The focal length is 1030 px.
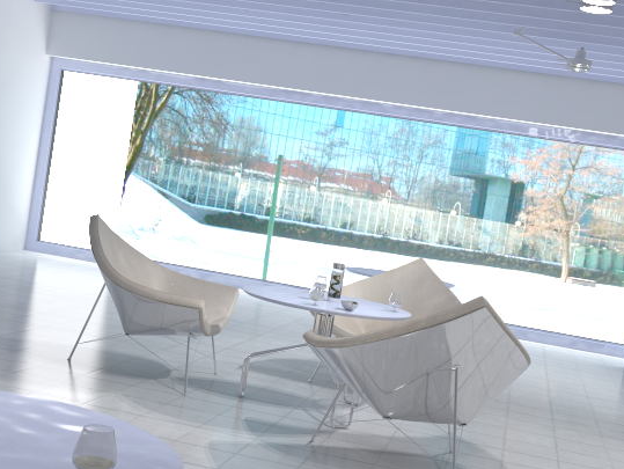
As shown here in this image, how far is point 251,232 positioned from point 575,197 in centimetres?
364

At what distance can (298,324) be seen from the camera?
8.08 m

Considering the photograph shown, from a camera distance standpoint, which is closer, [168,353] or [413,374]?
[413,374]

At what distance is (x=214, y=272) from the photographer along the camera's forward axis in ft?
33.6

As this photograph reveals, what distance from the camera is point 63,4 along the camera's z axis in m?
9.97

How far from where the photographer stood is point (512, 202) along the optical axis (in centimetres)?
1122

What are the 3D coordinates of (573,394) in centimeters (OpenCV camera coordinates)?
(173, 106, 675)

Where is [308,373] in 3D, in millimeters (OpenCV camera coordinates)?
(-20, 808, 5953)

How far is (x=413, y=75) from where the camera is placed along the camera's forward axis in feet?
31.7

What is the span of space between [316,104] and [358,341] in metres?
6.37

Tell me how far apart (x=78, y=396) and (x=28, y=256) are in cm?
584

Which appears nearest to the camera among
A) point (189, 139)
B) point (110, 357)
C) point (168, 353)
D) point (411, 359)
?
point (411, 359)

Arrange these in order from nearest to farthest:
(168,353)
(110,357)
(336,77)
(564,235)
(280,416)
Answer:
(280,416) → (110,357) → (168,353) → (336,77) → (564,235)

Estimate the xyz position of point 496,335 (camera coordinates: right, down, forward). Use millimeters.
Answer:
(687, 376, 3823)

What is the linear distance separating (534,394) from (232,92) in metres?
4.92

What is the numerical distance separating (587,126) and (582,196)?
1872 mm

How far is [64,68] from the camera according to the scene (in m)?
10.6

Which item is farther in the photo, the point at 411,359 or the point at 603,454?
the point at 603,454

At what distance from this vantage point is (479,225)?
11.3 m

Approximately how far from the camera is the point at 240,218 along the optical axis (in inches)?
467

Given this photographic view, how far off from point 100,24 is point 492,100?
396 cm

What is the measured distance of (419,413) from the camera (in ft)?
13.1

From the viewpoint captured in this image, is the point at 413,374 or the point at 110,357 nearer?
the point at 413,374
